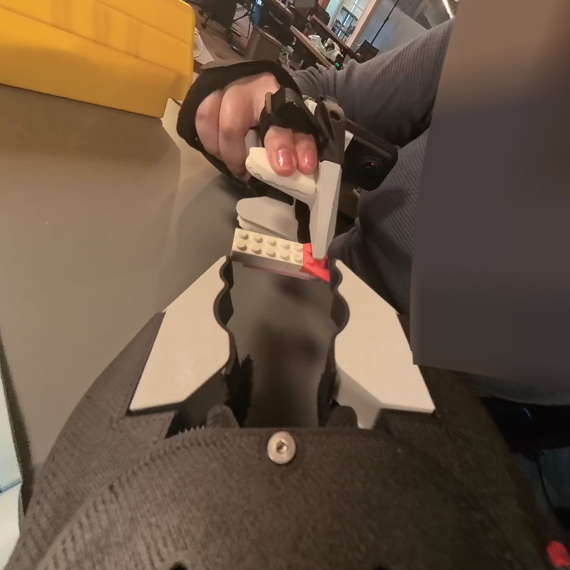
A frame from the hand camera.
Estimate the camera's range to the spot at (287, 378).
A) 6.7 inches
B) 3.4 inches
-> A
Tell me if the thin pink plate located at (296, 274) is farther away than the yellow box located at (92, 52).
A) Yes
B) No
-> B
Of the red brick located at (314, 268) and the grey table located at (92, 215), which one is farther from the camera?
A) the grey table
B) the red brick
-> A
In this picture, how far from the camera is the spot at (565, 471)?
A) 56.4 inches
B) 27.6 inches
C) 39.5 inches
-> A
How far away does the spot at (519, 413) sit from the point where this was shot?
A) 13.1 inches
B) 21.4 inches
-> A
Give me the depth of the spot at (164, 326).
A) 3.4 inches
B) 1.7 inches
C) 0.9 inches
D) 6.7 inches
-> A
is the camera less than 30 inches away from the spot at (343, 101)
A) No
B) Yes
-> B
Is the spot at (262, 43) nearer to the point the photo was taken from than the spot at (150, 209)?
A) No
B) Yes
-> A
